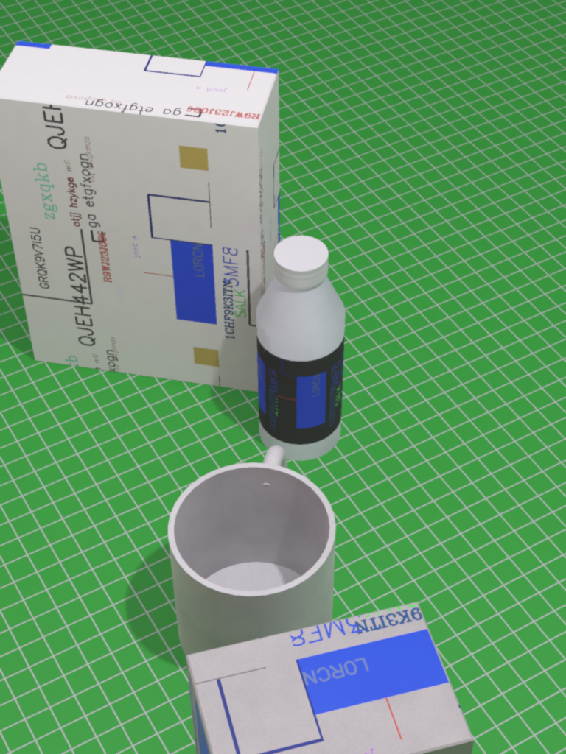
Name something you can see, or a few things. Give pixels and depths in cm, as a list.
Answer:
- mug [250,552]: 78.3 cm
- bottle [301,353]: 78.0 cm

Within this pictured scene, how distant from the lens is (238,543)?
775mm

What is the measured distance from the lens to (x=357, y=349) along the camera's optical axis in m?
0.915

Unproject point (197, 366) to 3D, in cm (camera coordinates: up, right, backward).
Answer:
(0.7, -5.4, -88.1)

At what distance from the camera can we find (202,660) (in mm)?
549

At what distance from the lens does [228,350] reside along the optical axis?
0.865m

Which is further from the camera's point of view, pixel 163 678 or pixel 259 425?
pixel 259 425

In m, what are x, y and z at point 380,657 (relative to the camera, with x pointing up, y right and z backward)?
(-0.112, 0.039, -0.550)

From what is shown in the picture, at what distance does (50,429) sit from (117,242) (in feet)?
0.433

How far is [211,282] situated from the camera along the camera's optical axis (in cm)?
82.6

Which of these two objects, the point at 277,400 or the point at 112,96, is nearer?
the point at 112,96

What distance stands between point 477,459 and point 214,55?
481 mm

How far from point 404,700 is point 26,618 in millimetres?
301

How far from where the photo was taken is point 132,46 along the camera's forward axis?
1.168 m

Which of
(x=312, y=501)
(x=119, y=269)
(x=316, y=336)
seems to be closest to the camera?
(x=312, y=501)

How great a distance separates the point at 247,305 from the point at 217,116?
133mm

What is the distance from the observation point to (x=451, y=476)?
83.8 cm

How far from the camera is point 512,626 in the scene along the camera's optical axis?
0.763 metres
